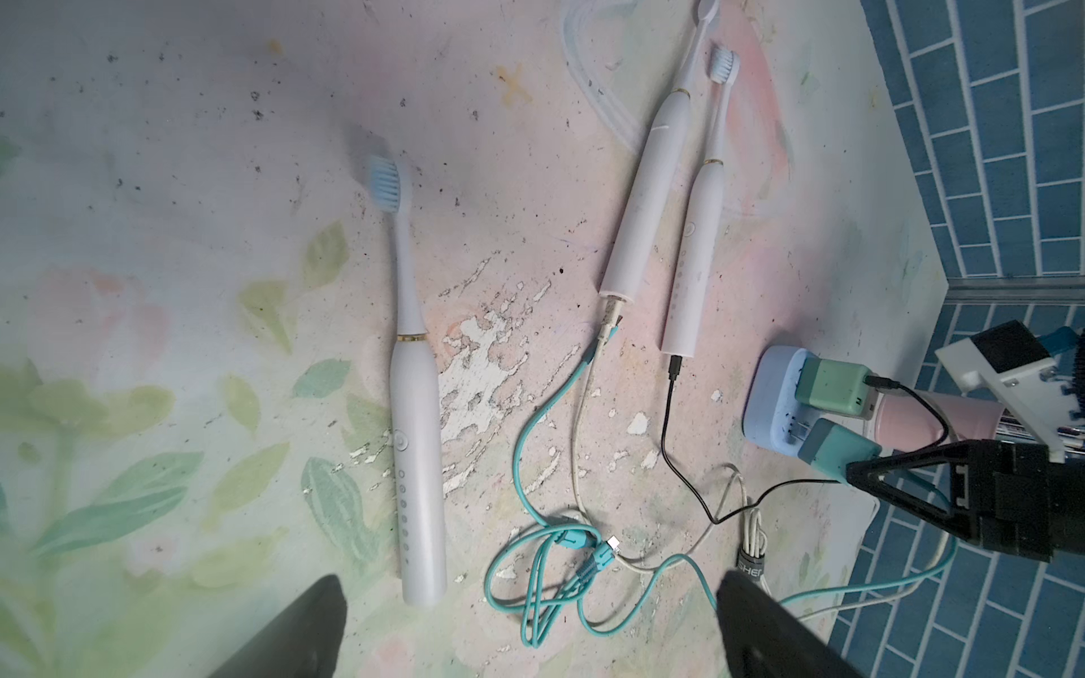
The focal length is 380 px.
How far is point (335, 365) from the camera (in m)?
0.185
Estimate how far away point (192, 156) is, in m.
0.148
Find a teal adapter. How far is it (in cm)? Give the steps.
Pixel: (840, 452)
Edges: (827, 476), (850, 430)
Size in pixels = sqrt((850 - 827)^2 + (476 - 430)^2) = 51 px
True size: about 4.1 cm
Distance from the camera = focal length * true size / size in pixels = 380 * 4.1 / 51 = 30.5 cm
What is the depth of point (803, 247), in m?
0.391
